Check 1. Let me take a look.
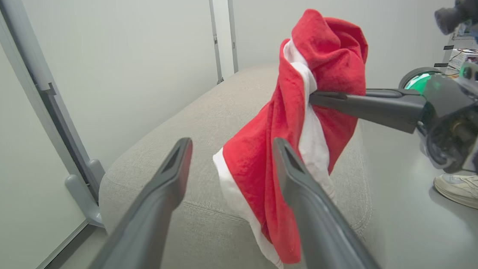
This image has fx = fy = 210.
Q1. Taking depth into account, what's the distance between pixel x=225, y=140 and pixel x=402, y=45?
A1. 115.1cm

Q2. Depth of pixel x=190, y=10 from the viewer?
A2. 108.0cm

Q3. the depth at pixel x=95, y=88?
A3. 66.0cm

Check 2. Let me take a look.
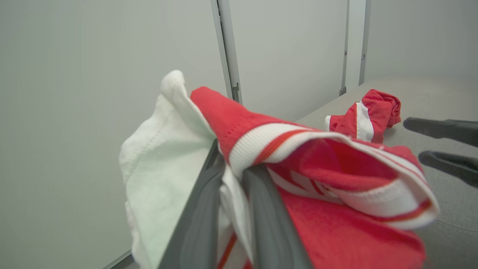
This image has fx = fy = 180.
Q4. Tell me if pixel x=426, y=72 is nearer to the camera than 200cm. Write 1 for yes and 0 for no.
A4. 1

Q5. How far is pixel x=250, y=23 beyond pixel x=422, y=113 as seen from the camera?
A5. 19.8cm

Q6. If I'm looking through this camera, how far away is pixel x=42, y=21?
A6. 37.4cm

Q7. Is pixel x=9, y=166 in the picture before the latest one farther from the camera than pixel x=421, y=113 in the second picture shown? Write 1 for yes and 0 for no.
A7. 0

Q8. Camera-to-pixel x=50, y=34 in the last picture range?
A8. 38.8cm

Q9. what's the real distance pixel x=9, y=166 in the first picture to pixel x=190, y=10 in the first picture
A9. 99.5cm

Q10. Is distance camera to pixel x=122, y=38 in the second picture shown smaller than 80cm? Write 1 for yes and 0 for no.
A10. 1

